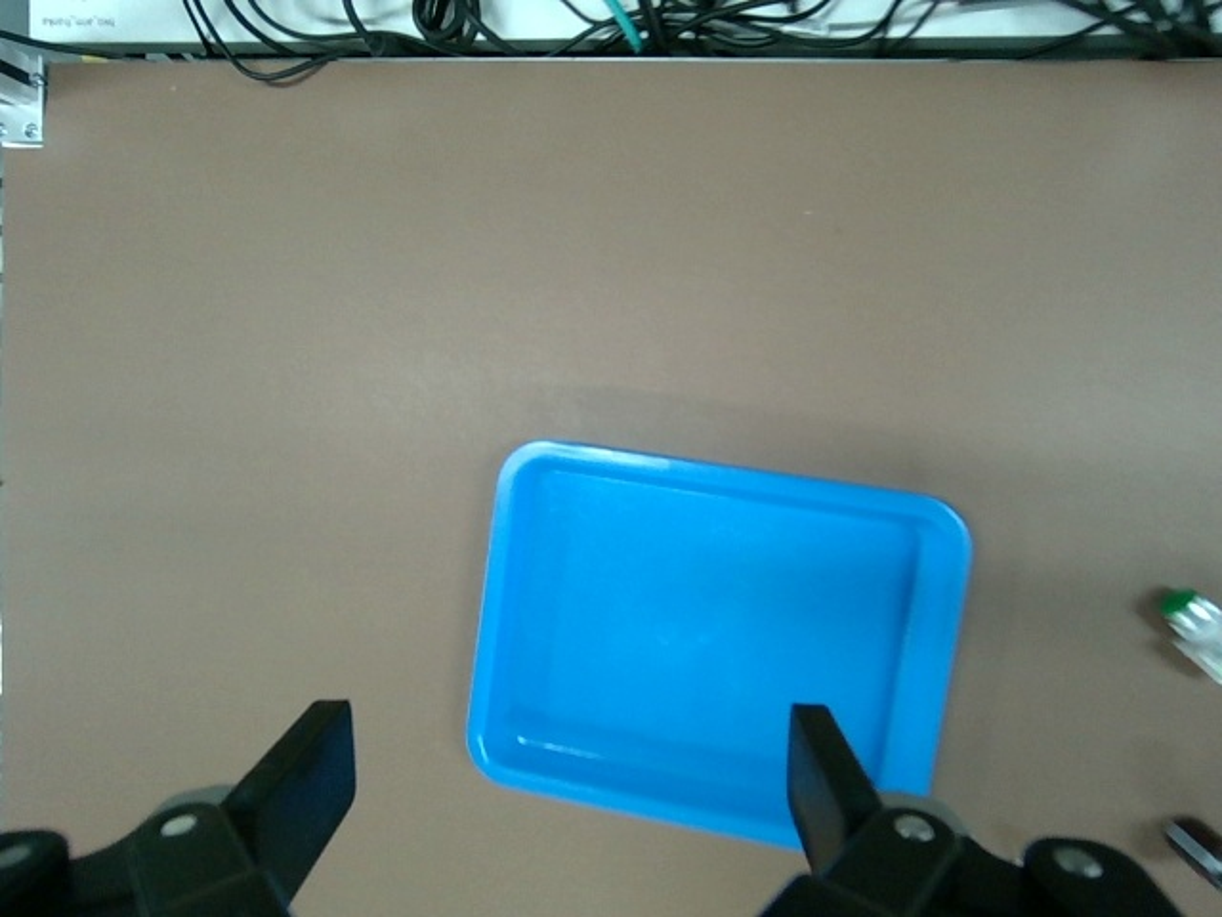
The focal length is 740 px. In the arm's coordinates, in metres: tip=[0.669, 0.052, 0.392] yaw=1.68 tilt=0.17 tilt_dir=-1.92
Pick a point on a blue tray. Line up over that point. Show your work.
Blue tray: pixel (673, 600)
Going straight down, the gripper lands at: (683, 541)
Gap right in the image ~ -0.009 m
Gap up in the image ~ -0.045 m
Image right, in the arm's axes = (cos(yaw), sin(yaw)) = (cos(1.68), sin(1.68)) = (-0.109, 0.994)
Image up, in the arm's axes = (-sin(yaw), cos(yaw)) = (-0.994, -0.109)
Move = gap right * image right + gap up * image up = -0.009 * (-0.109, 0.994) + (-0.045) * (-0.994, -0.109) = (0.046, -0.004) m
New position = tip + move = (0.669, 0.052) + (0.046, -0.004) = (0.715, 0.048) m
Length of the move = sqrt(0.046**2 + (-0.004)**2) = 0.046 m
Lined up already (within 0.02 m)? 0.046 >= 0.02, so no
